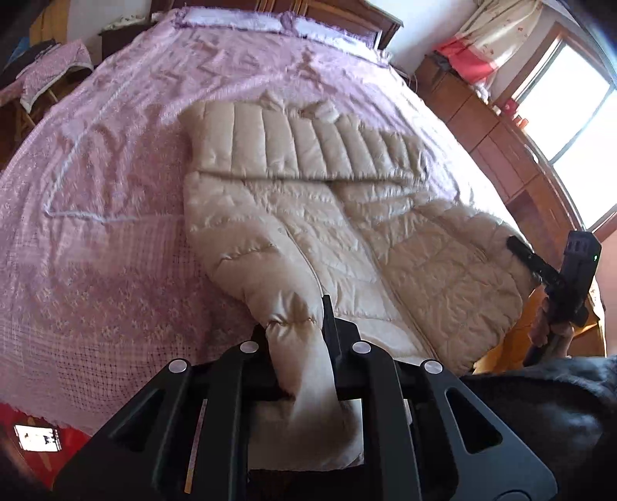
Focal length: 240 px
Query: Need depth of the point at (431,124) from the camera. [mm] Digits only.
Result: 889
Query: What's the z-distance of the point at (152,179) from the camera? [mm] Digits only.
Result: 270
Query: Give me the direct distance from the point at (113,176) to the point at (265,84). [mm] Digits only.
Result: 464
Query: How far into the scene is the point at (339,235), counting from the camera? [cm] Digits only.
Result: 30.4
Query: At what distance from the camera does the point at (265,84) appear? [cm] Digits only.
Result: 51.9
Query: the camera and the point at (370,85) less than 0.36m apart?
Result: No.
